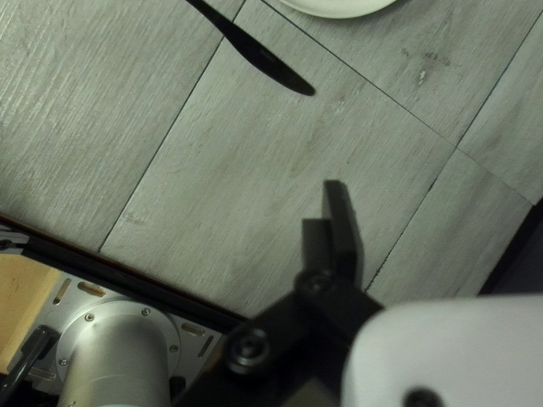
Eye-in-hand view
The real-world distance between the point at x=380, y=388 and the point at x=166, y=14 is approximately 0.432 m.
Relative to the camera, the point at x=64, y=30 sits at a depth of 0.412 m.
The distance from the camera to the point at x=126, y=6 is 0.419 m.
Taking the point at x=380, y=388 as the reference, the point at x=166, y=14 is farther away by 0.359 m.
